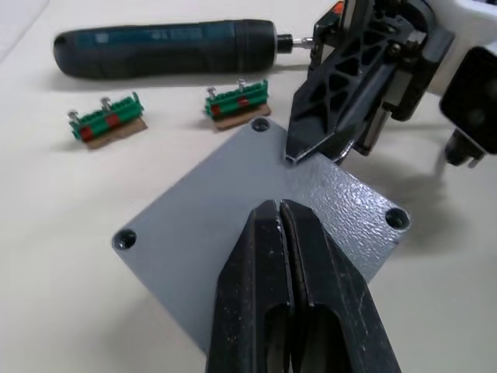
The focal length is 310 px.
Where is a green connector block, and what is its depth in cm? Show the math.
Pixel: (231, 101)
Edges: (205, 110), (267, 91)
Size in pixels = √((267 − 205)² + (110 − 91)²) = 65 px
True size ≈ 4.7 cm
Depth = focal length × true size / size in pixels = 310 × 4.7 / 65 = 22.4 cm
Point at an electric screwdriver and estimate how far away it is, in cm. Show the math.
Pixel: (244, 46)
Edges: (181, 24), (184, 72)
Size in pixels = √((184 − 181)² + (72 − 24)²) = 48 px
True size ≈ 3.5 cm
Depth = focal length × true size / size in pixels = 310 × 3.5 / 48 = 22.6 cm
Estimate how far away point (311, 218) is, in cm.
8.8
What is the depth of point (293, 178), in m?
0.113
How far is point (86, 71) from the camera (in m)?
0.235
